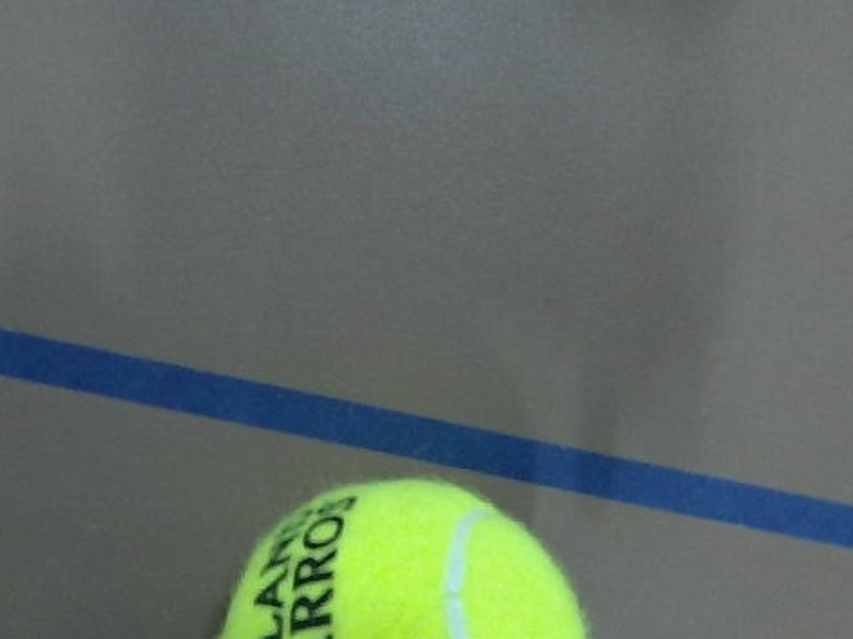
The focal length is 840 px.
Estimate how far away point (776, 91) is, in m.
0.19
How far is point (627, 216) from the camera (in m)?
0.19
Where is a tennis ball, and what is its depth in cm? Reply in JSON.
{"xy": [395, 598], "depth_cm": 13.4}
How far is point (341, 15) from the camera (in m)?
0.18
